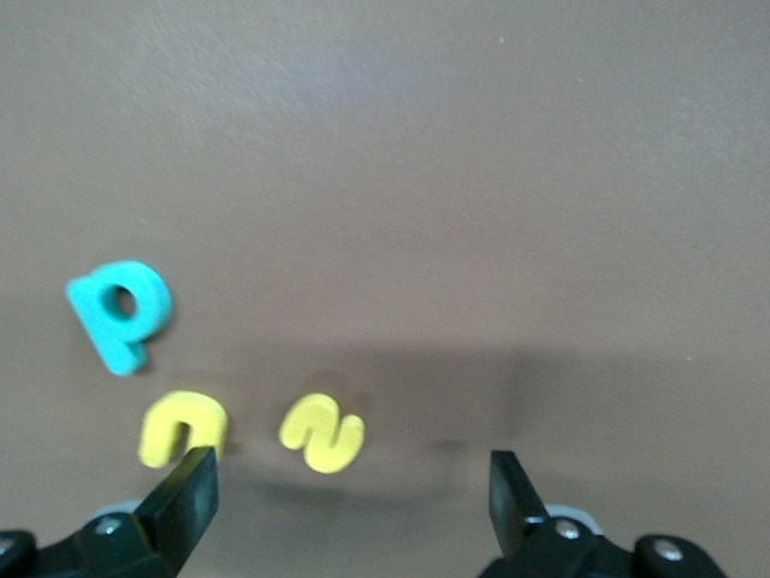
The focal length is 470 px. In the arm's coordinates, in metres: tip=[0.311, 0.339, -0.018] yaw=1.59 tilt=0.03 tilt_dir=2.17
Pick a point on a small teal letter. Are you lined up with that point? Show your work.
Small teal letter: pixel (116, 331)
Going straight down, the gripper lands at: (357, 460)
Gap right in the picture ≈ -0.071 m
Gap up in the picture ≈ 0.051 m
Picture right, in the arm's axes = (cos(yaw), sin(yaw)) = (cos(1.59), sin(1.59)) = (-0.019, 1.000)
Picture up, in the arm's axes = (-sin(yaw), cos(yaw)) = (-1.000, -0.019)
Move = gap right × picture right + gap up × picture up = -0.071 × (-0.019, 1.000) + 0.051 × (-1.000, -0.019) = (-0.050, -0.072) m
New position = tip + move = (0.311, 0.339) + (-0.050, -0.072) = (0.261, 0.267) m
Length of the move = √((-0.050)² + (-0.072)²) = 0.088 m
Lined up (within 0.02 m)? 0.088 ≥ 0.02, so no
